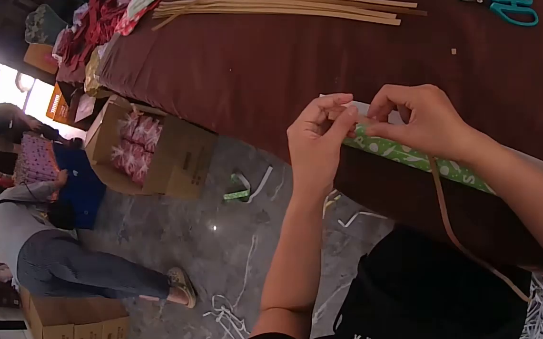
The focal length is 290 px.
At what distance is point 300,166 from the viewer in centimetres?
32.8

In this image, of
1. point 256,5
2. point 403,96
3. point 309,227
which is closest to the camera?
point 403,96

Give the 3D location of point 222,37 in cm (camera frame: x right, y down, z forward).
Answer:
(-11.1, -27.8, 57.2)

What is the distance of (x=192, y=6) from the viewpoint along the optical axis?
655mm

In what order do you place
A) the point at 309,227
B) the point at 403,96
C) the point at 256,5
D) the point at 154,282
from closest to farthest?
1. the point at 403,96
2. the point at 309,227
3. the point at 256,5
4. the point at 154,282

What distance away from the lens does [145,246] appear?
1.752 m

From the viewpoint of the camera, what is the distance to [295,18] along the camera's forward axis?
486 mm

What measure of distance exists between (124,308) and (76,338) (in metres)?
0.461

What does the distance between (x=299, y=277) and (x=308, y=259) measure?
0.030 metres

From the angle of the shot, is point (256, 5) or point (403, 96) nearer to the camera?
point (403, 96)

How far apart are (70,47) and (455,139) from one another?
110.48 inches

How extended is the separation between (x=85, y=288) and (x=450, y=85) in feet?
6.186

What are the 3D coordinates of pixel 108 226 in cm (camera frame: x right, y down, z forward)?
(-131.4, 45.3, 204.4)

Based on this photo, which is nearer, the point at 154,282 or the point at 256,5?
the point at 256,5

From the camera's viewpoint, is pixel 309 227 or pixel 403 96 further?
pixel 309 227

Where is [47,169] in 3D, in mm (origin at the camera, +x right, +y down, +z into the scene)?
(-1772, 14, 1793)

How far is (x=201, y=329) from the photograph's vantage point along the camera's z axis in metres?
1.396

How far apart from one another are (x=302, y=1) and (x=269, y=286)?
0.495m

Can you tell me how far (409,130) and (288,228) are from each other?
180 mm

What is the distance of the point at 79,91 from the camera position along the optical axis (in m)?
2.086

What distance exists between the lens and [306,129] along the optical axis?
0.319 metres

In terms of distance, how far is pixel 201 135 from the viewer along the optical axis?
141.1cm

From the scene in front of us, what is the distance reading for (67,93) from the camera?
7.862ft
